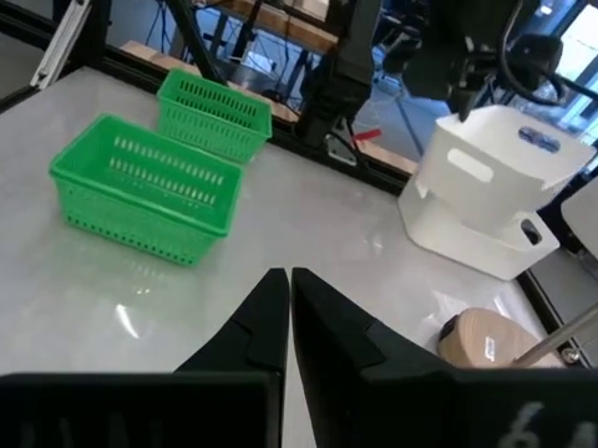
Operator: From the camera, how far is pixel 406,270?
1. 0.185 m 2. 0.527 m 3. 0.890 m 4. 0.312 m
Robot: 2
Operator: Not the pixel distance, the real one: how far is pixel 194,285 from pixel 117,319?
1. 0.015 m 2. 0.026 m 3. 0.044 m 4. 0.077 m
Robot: 4
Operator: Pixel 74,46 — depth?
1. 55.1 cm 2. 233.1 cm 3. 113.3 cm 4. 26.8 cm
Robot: 1
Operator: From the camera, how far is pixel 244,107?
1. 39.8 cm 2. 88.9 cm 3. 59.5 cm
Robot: 3
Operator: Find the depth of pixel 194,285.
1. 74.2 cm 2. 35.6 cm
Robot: 2
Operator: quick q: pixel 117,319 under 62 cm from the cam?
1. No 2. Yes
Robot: 2
